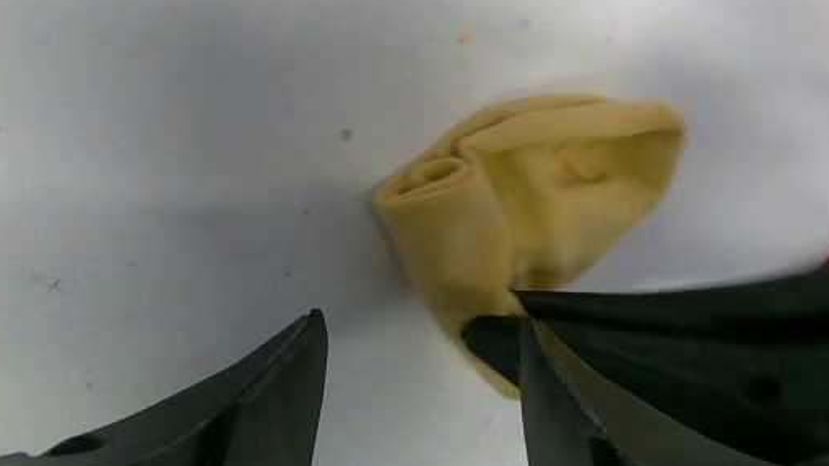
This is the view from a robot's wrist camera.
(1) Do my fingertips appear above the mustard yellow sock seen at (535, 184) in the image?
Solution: no
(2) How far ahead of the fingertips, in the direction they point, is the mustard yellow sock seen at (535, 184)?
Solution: approximately 5.3 cm
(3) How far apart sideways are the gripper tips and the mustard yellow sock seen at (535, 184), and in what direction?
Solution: right: 3.1 cm
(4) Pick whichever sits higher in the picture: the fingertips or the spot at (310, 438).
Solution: the fingertips
